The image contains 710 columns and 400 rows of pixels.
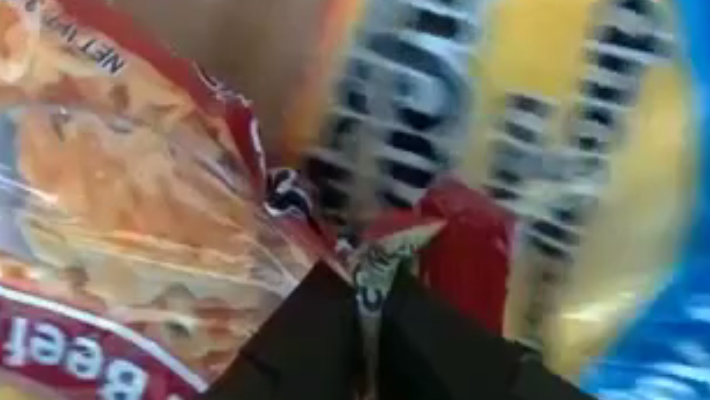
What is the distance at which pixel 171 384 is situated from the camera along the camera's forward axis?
4.19 inches

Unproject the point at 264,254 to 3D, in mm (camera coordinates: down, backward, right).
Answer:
(8, -106, -13)

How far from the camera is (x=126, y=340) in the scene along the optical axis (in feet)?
0.347

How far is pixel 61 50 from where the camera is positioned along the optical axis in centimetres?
10.5

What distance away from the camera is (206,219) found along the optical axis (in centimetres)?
10.5

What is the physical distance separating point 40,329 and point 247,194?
3.6 centimetres

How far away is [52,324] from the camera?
10.6 cm

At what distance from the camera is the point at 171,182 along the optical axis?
0.105 metres

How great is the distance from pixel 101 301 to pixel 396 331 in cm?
4.6

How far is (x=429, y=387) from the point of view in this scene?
7.4cm

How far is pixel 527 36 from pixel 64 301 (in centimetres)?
8.1

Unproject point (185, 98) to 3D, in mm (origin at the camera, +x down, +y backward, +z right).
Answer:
(-15, -106, -25)

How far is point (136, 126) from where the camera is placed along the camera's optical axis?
105mm

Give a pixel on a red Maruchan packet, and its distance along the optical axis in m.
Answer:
[84, 240], 0.105 m
